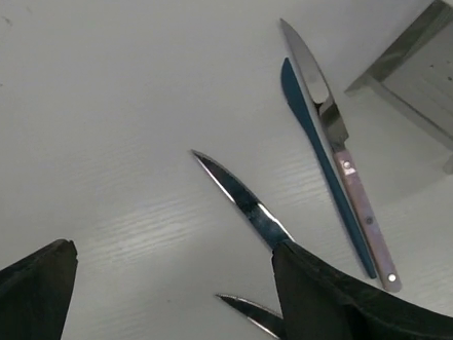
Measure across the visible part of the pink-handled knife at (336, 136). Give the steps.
Physical size ~ 22.2 cm
Edges: (295, 31), (396, 291)
Size in the image = sqrt((396 - 295)**2 + (291 - 31)**2) = 279 px
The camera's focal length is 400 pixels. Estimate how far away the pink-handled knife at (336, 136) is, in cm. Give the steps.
Distance = focal length * physical size / size in the image = 400 * 22.2 / 279 = 31.8 cm
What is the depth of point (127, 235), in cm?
31.3
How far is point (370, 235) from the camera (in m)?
0.308
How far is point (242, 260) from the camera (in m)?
0.311
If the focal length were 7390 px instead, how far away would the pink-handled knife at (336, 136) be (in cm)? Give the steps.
Distance = focal length * physical size / size in the image = 7390 * 22.2 / 279 = 588.0 cm
